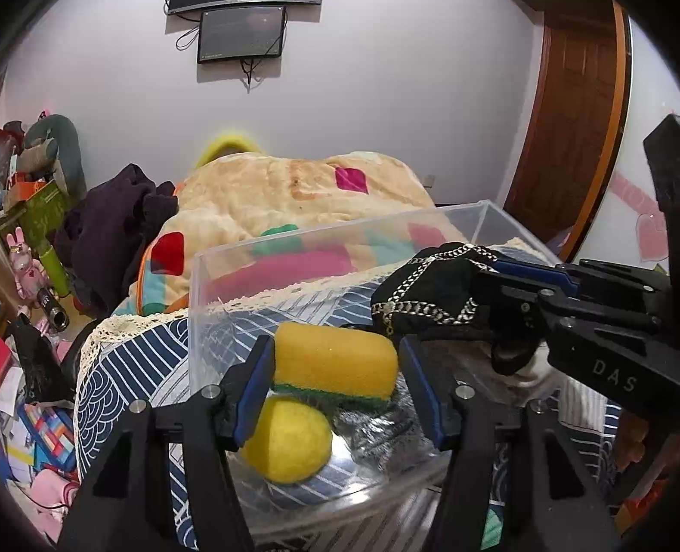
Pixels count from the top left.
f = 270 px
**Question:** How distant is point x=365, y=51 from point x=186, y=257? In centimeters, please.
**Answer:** 136.6

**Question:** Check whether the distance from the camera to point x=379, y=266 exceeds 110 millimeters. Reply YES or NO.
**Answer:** YES.

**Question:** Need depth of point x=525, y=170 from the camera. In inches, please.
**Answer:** 65.8

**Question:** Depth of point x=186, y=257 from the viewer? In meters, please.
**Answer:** 0.439

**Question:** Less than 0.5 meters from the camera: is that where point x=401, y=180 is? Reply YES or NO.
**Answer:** NO.

